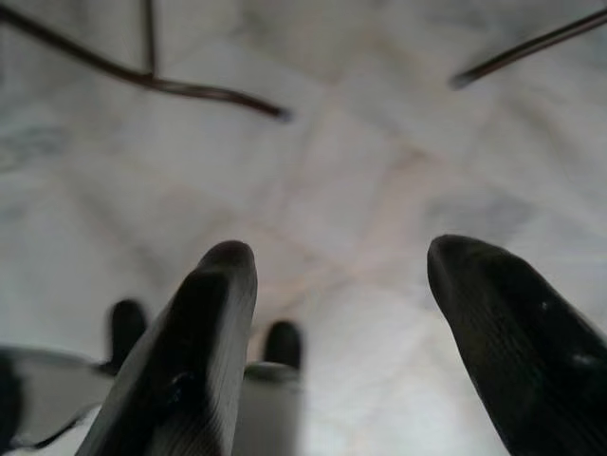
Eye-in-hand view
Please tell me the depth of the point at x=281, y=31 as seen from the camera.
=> 82.0 cm
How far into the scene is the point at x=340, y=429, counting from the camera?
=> 62.2 cm
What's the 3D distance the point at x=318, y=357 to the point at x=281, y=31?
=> 67.2 cm
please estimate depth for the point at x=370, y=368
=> 63.6 cm
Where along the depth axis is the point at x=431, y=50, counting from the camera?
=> 80.4 cm
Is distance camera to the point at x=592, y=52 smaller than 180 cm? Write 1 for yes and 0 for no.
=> 1
